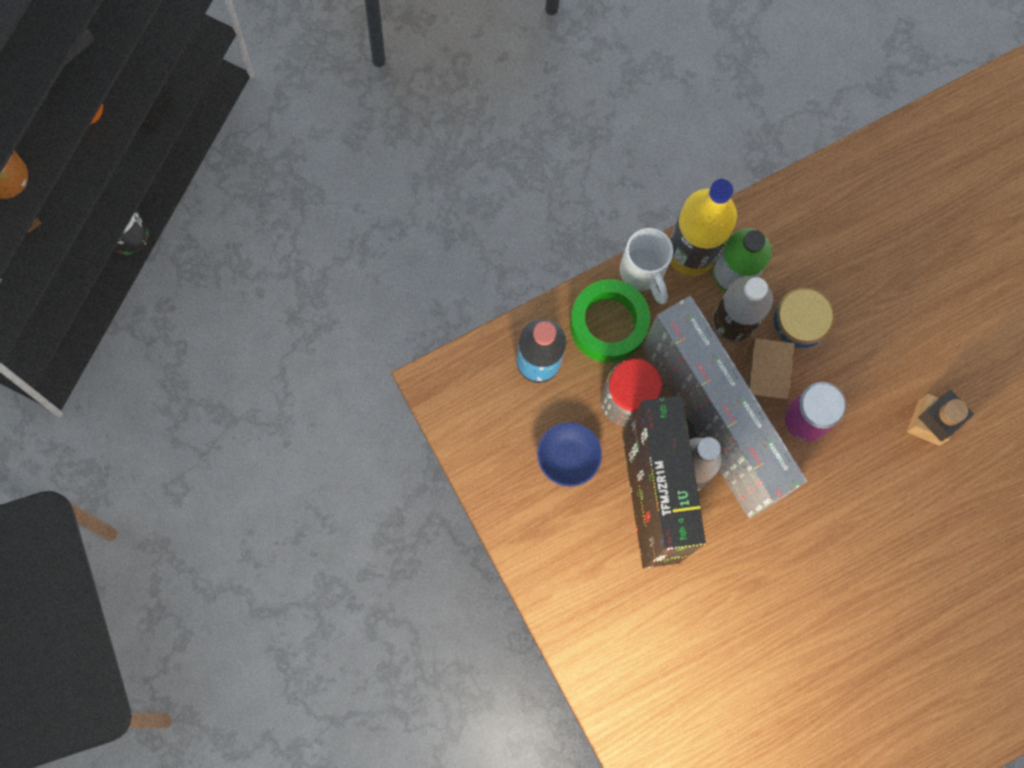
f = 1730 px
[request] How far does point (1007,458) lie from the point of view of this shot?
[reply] 254 cm.
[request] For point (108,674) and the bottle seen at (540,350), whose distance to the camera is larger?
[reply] Point (108,674).
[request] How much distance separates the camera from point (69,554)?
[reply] 293 cm.
